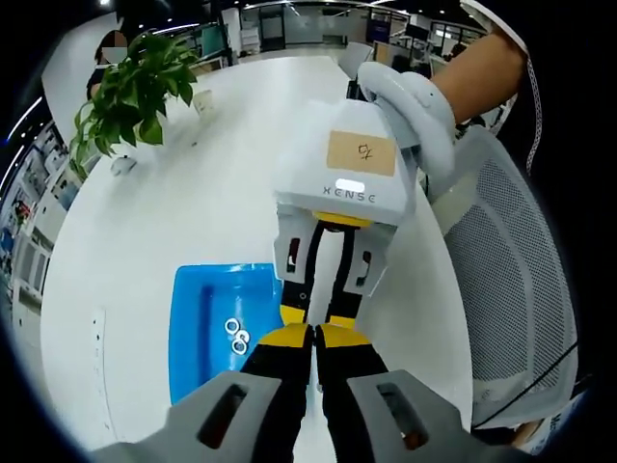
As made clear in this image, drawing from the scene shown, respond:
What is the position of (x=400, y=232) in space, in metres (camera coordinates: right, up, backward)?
(0.127, -0.002, -0.273)

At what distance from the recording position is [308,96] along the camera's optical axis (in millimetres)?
538

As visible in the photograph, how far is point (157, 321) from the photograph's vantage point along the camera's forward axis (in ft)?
0.659

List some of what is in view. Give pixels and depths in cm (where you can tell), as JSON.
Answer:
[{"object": "mesh chair", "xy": [521, 280]}, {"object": "container", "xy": [208, 309], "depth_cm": 21.5}]

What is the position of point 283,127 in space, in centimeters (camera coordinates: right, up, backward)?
(-6.6, 24.1, -42.6)

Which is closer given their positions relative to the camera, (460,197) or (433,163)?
(433,163)

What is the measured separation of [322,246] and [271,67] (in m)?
1.158

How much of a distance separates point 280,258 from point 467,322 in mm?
320

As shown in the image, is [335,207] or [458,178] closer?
[335,207]

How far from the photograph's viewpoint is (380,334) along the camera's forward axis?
20.2 cm

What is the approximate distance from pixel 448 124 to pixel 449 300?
24.3 cm

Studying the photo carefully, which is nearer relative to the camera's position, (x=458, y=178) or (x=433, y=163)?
(x=433, y=163)

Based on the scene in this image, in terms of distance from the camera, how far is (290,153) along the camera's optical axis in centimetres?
7.6

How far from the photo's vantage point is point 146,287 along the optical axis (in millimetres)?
225

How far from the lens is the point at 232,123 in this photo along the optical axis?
455 mm

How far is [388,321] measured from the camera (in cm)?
20.9

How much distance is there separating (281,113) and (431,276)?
504 mm

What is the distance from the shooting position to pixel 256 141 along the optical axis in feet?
1.307
